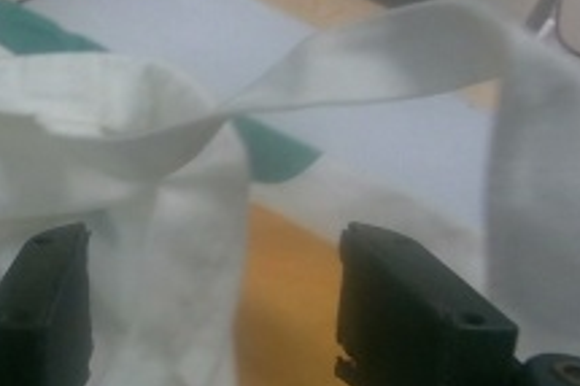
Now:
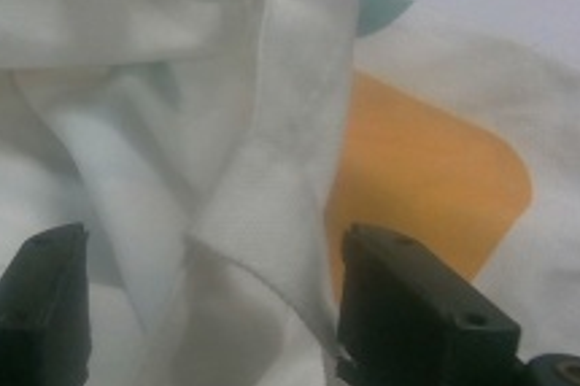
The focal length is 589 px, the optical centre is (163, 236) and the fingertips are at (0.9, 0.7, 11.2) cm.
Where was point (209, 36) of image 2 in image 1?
[137, 188]
